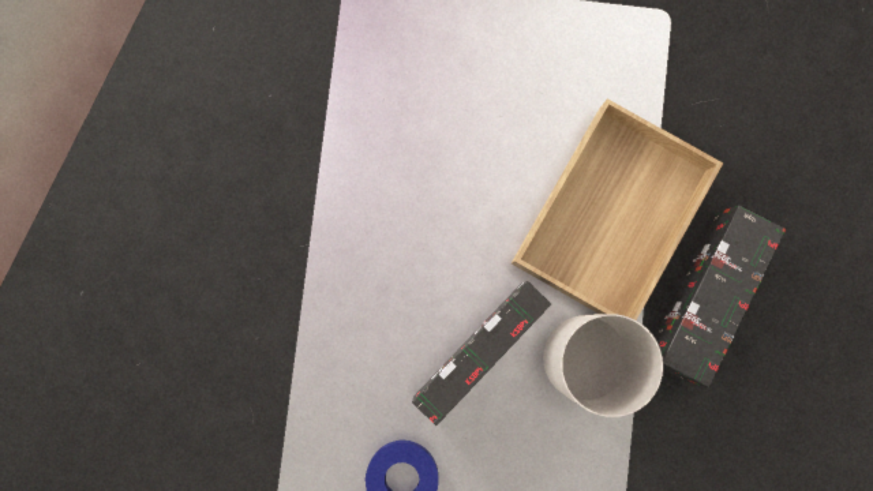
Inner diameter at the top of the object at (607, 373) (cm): 8
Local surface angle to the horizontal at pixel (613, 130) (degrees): 1
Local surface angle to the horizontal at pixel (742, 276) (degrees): 0
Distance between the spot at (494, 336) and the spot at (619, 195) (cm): 19
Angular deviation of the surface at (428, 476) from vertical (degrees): 89
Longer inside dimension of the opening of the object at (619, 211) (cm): 17
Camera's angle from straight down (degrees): 5
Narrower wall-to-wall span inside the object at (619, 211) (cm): 11
